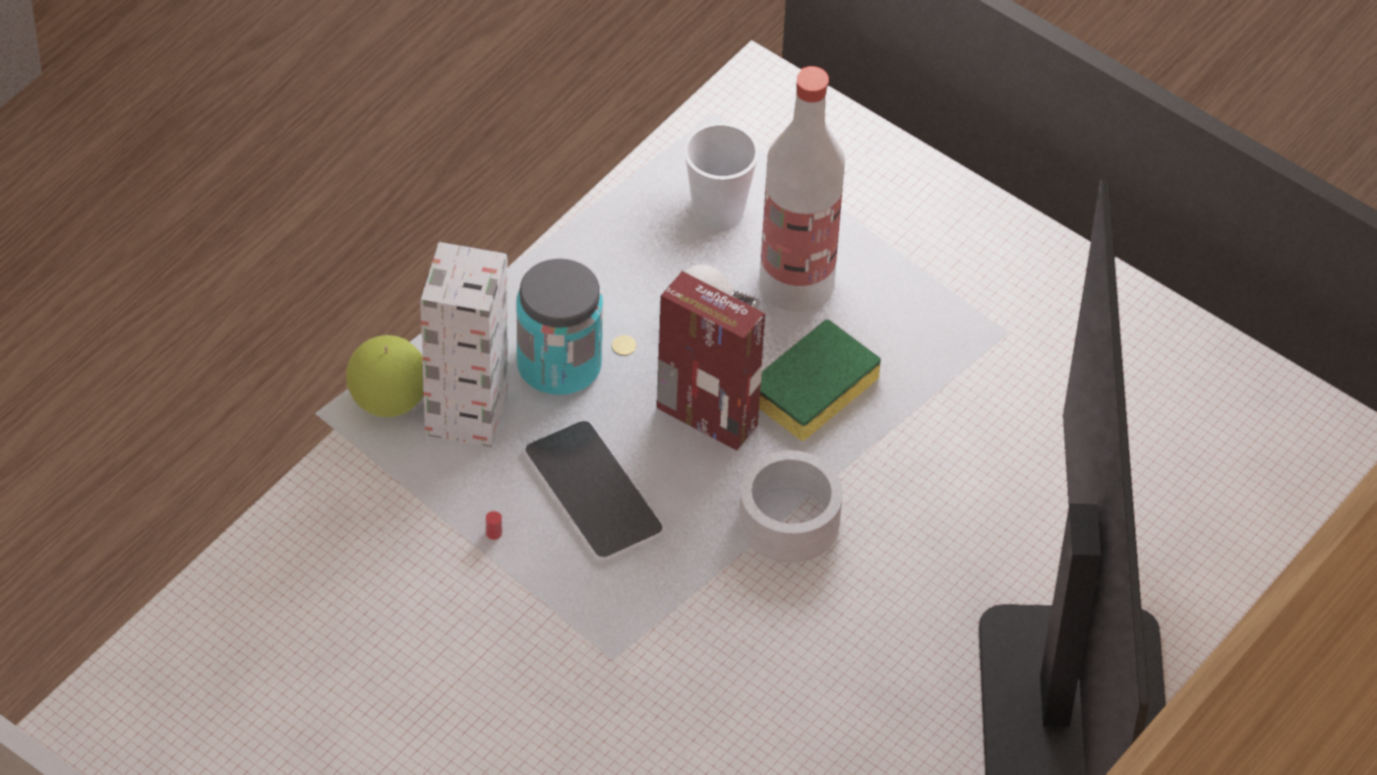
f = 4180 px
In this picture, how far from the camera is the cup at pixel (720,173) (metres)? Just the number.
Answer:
4.21
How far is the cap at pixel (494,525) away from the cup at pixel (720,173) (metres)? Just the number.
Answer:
0.49
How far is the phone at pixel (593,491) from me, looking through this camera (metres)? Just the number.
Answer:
3.98
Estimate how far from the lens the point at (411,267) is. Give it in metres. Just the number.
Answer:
5.33
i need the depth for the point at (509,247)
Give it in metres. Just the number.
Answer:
5.35
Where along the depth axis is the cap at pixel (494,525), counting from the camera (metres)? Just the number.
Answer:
3.94
